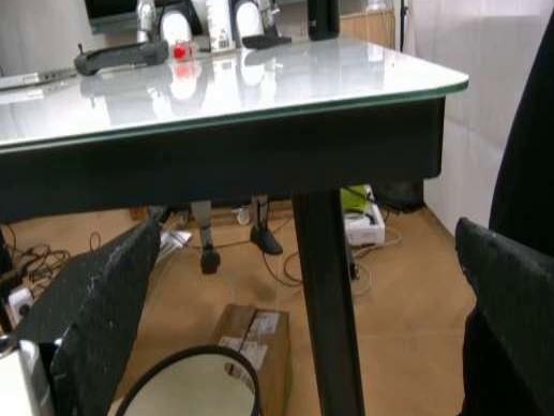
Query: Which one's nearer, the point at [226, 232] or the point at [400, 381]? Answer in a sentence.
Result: The closer one is the point at [400, 381].
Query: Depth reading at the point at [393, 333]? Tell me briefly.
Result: About 1.226 metres.
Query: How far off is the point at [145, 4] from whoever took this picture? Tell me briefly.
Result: Roughly 1.051 metres.
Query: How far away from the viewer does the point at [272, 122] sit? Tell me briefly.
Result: About 0.212 metres.
